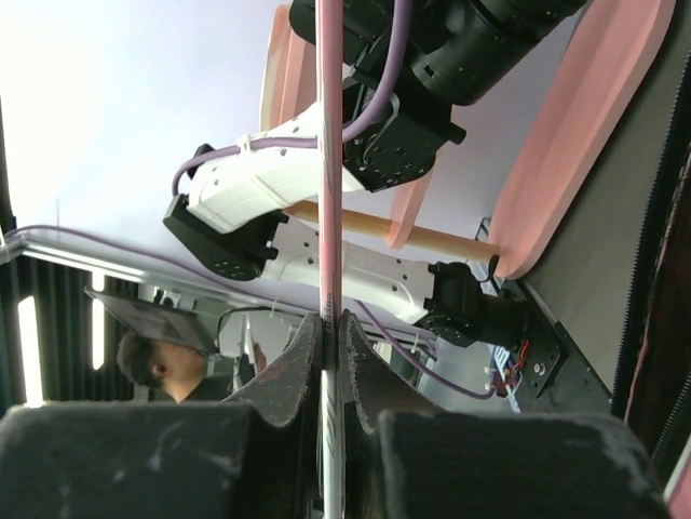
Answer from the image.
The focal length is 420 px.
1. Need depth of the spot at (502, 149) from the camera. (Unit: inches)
The distance between the lens and the spot at (502, 149) is 29.8 in.
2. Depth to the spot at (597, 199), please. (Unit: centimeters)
The camera is separated from the spot at (597, 199) by 45.7 cm.
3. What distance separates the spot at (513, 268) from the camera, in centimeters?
Measured from the camera, the spot at (513, 268) is 56.3 cm away.
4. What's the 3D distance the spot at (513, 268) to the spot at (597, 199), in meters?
A string stretched from the spot at (513, 268) to the spot at (597, 199) would measure 0.140 m.
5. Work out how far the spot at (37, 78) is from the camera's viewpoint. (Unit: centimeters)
The spot at (37, 78) is at a depth of 73.5 cm.
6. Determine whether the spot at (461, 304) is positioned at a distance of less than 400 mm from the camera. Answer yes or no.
No
